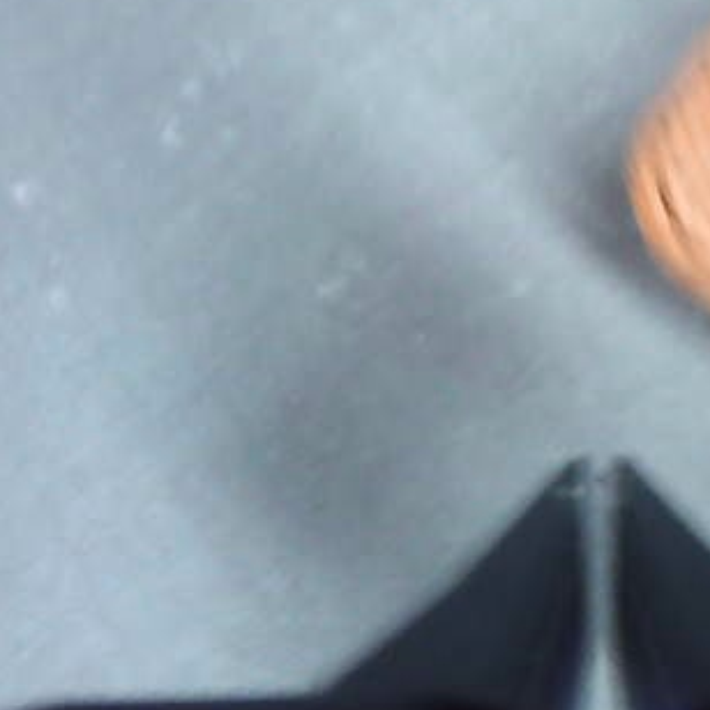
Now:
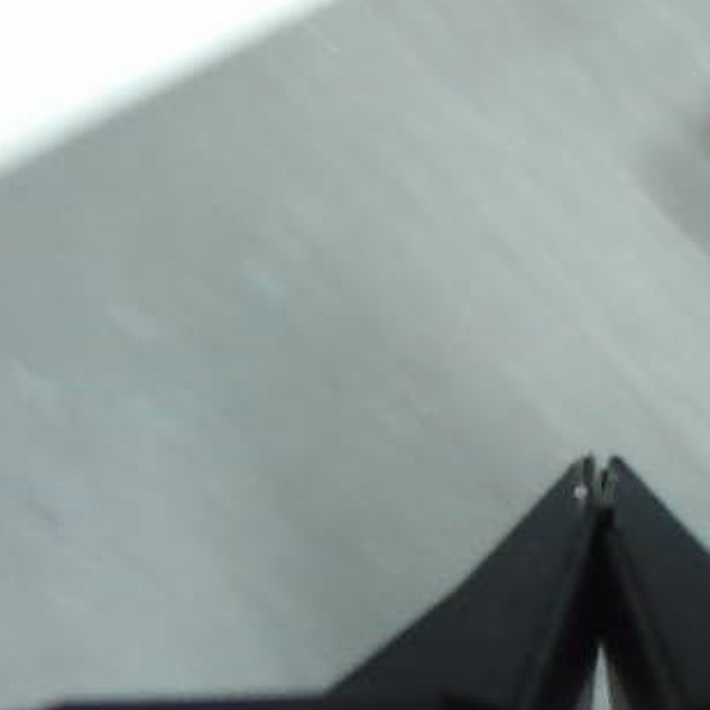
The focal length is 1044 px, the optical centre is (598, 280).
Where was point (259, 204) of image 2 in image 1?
[149, 37]
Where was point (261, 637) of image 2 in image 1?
[215, 545]
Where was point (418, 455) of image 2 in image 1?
[370, 328]
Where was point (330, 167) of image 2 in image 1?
out of view
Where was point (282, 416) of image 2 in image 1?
[208, 292]
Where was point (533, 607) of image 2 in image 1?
on the gripper
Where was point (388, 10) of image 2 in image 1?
out of view
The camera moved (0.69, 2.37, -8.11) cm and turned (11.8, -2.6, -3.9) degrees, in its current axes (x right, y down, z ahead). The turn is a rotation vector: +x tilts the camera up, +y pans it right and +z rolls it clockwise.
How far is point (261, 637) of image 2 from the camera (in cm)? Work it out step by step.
In image 1: (215, 545)
Lens distortion: small
Corrected for the turn = (215, 545) rotated by (-11.8, 2.6, 3.9) degrees = (216, 756)
Parallax in y = 756 - 637 = 119 px
Pixels from centre = 756 - 280 = 476 px
Depth = (focal length * move down - pixels from centre * move ahead) / parallax = (1044 * 2.37 - 476 * (-8.11)) / 119 = (2474.28 - (-3860.36)) / 119 = 6334.64 / 119 = 53.2 cm
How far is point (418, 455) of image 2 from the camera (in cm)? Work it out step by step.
In image 1: (370, 328)
Lens distortion: small
Corrected for the turn = (370, 328) rotated by (-11.8, 2.6, 3.9) degrees = (403, 532)
Parallax in y = 532 - 455 = 77 px
Pixels from centre = 532 - 280 = 252 px
Depth = (focal length * move down - pixels from centre * move ahead) / parallax = (1044 * 2.37 - 252 * (-8.11)) / 77 = (2474.28 - (-2043.72)) / 77 = 4518 / 77 = 58.7 cm
